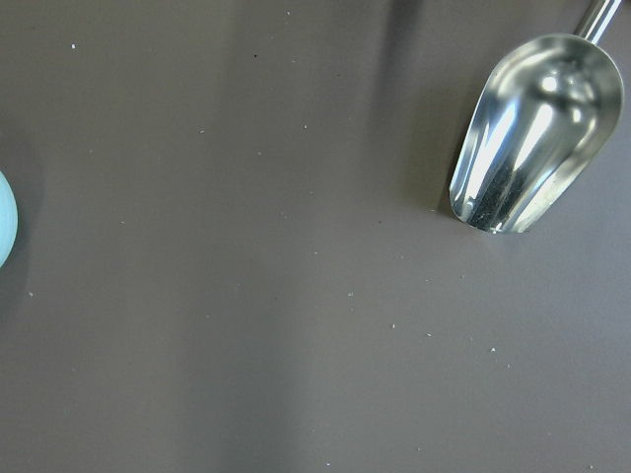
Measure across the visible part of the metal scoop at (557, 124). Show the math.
Physical size ≈ 9.9 cm
Opposite edges: (492, 72), (595, 154)
Size in pixels = √((595 - 492)² + (154 - 72)²) = 132 px
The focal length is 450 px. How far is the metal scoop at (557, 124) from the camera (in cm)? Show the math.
Depth = focal length × physical size / size in pixels = 450 × 9.9 / 132 = 33.8 cm
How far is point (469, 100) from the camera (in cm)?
37.0
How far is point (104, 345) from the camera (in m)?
0.373
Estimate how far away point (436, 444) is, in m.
0.368
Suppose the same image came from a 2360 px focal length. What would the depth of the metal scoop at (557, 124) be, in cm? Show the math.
Depth = focal length × physical size / size in pixels = 2360 × 9.9 / 132 = 177.0 cm
